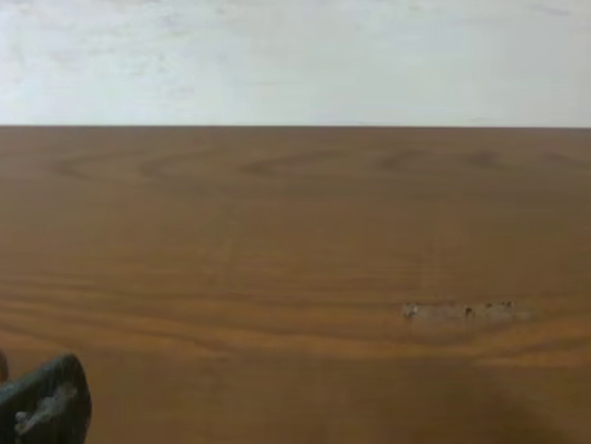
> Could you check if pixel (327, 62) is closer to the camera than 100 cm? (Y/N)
Y
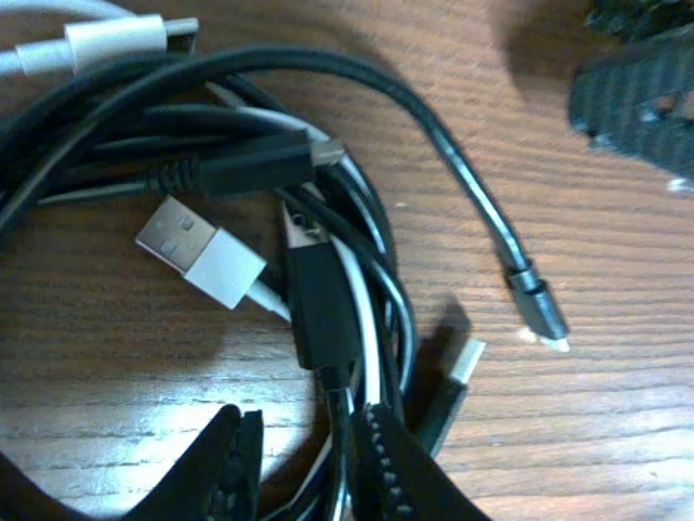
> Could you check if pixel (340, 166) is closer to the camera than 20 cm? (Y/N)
Y
